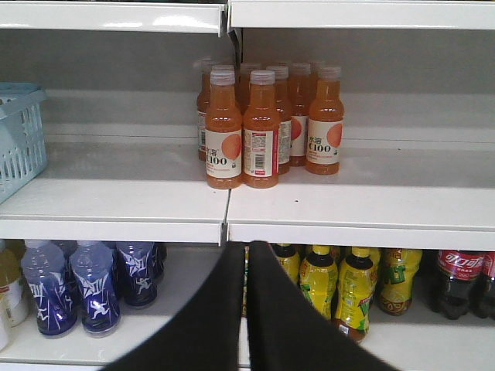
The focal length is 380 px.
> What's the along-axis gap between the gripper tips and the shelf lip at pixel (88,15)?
15.2 inches
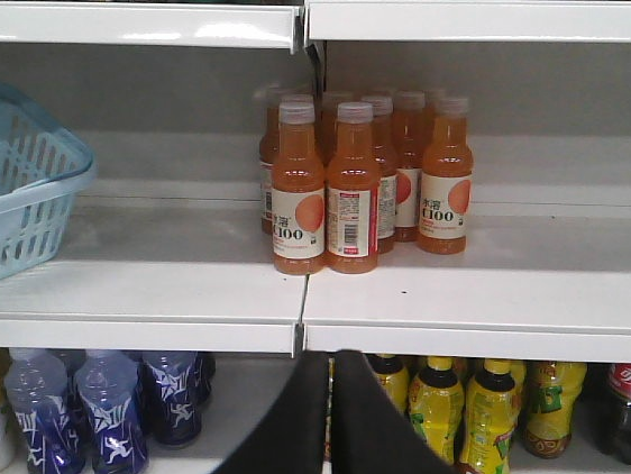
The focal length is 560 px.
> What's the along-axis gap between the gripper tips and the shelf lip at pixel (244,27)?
15.1 inches
